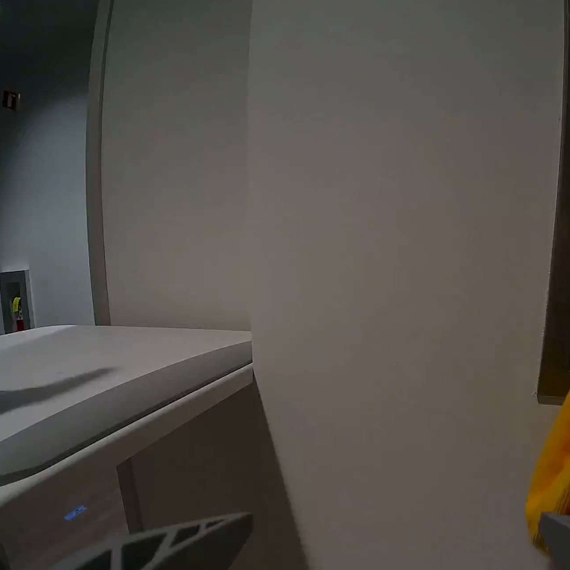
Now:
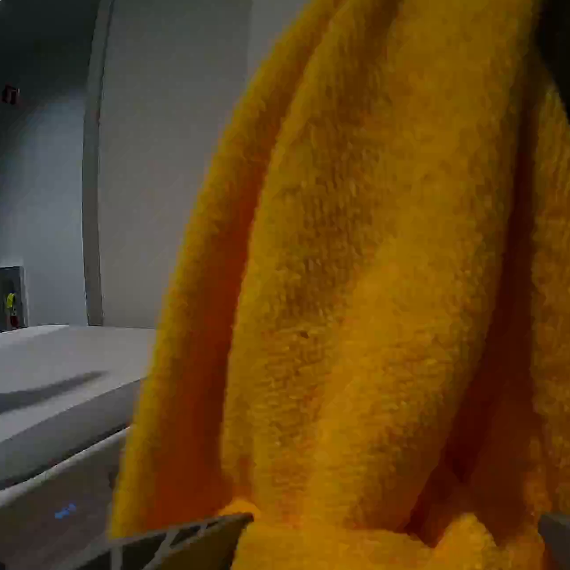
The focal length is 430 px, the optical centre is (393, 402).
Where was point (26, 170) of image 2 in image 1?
[29, 175]
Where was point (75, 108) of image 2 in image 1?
[76, 112]
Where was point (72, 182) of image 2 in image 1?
[75, 186]
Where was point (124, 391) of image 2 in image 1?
[133, 385]
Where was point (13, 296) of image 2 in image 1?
[18, 300]
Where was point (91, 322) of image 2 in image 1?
[98, 321]
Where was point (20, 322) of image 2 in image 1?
[26, 325]
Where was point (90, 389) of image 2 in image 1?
[98, 385]
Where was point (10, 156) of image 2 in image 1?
[12, 162]
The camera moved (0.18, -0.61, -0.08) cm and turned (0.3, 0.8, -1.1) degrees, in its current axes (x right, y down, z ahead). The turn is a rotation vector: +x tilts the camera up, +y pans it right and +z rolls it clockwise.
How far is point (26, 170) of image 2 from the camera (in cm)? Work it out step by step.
In image 1: (29, 175)
Lens distortion: too large to triangulate
Depth ≈ 230.5 cm
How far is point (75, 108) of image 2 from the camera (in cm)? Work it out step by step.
In image 1: (76, 112)
Lens distortion: too large to triangulate
Depth ≈ 213.4 cm
